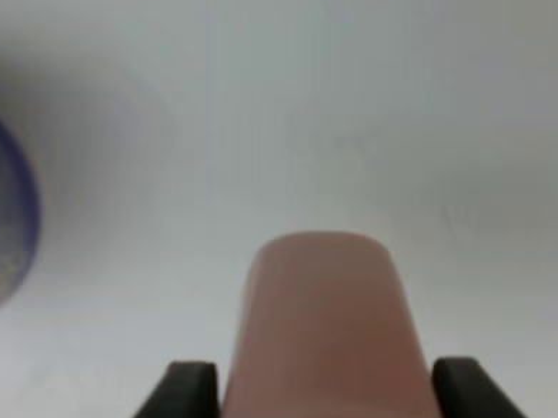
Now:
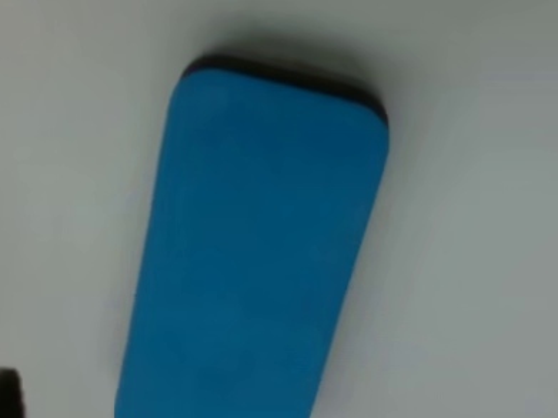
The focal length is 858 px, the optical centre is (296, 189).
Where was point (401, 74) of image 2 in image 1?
out of view
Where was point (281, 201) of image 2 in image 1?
out of view
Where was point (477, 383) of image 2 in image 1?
out of view
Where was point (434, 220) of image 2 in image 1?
out of view
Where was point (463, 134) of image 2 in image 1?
out of view
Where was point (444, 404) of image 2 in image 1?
out of view
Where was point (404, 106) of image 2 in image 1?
out of view
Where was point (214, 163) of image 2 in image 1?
out of view
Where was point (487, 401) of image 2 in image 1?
out of view
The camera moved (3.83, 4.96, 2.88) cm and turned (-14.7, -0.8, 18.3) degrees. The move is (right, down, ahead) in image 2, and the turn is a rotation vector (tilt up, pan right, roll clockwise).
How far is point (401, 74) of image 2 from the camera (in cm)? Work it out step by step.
Same point in image 1: out of view, so can't triangulate
Estimated depth ≈ 21.9 cm
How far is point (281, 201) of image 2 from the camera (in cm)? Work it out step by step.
Same point in image 1: out of view, so can't triangulate
Estimated depth ≈ 21.6 cm
